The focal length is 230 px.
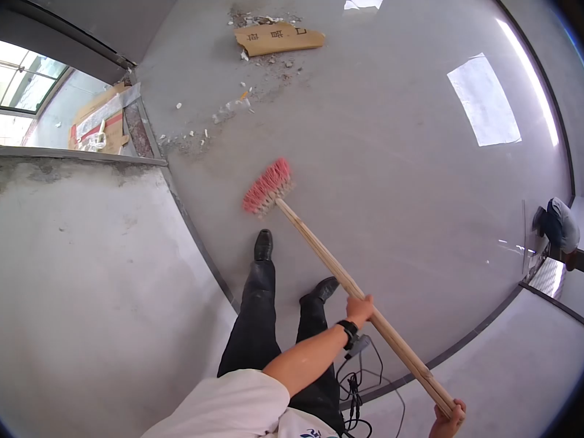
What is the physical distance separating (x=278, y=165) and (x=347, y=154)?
1.192ft

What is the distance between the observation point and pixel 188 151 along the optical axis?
43.81 inches

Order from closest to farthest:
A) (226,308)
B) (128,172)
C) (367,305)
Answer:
(367,305) → (128,172) → (226,308)

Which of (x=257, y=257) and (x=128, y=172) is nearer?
(x=128, y=172)

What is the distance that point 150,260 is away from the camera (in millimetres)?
713

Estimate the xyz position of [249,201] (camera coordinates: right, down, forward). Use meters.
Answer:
(-0.215, -0.086, 1.116)

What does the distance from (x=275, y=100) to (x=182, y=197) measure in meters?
0.74

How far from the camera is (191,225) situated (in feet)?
3.75

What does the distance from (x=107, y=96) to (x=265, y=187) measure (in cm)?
133.4

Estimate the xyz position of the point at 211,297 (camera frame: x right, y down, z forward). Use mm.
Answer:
(-381, 379, 982)

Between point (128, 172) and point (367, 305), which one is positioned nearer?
point (367, 305)

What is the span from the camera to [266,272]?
100.8 cm

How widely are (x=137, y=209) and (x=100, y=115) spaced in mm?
998

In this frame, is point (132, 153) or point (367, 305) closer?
point (367, 305)

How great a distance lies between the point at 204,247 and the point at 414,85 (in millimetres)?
1786

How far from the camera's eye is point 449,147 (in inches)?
52.50

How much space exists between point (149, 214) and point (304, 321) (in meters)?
0.85

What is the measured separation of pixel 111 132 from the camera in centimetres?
102.7

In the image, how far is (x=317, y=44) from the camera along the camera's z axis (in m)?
1.04

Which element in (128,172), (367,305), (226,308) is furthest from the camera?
(226,308)

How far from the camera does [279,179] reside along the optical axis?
1071 millimetres

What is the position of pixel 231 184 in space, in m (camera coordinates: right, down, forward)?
(-0.314, -0.180, 1.126)

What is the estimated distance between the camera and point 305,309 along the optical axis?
110.0cm
